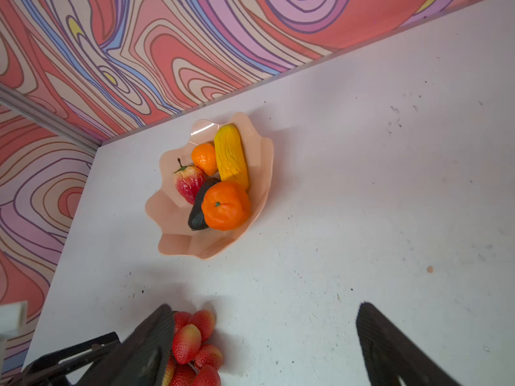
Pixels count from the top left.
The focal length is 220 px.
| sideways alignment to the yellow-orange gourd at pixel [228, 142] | left 6 centimeters |
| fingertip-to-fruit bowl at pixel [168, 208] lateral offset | left 18 centimeters |
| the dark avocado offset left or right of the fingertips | left 11 centimeters |
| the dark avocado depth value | 37 centimeters |
